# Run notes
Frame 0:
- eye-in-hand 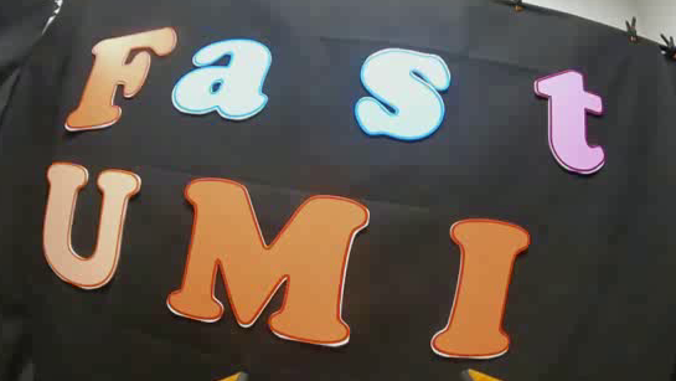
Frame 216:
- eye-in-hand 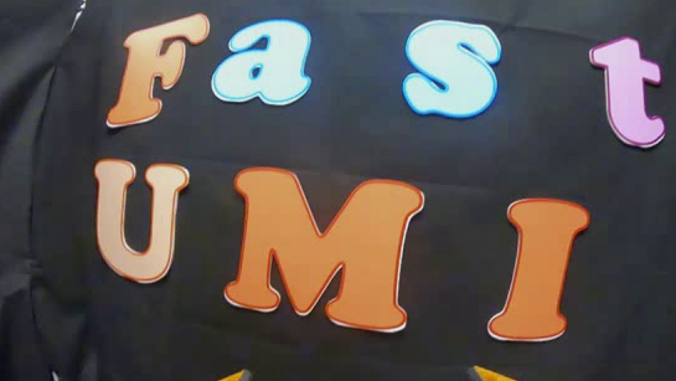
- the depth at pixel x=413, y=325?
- 72.2 cm
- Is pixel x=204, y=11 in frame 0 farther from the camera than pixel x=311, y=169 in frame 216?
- Yes
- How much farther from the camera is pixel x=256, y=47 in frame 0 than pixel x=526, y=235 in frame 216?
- 22.1 cm
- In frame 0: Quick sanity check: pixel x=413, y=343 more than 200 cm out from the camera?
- No
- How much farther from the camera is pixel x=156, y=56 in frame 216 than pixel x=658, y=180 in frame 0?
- 16.5 cm
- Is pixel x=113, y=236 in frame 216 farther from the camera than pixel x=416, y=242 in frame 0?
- Yes
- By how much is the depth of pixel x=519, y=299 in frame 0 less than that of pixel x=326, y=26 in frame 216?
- 13.1 cm
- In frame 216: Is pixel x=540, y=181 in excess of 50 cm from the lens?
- Yes
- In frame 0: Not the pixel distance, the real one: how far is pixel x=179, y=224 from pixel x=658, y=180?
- 114.4 cm
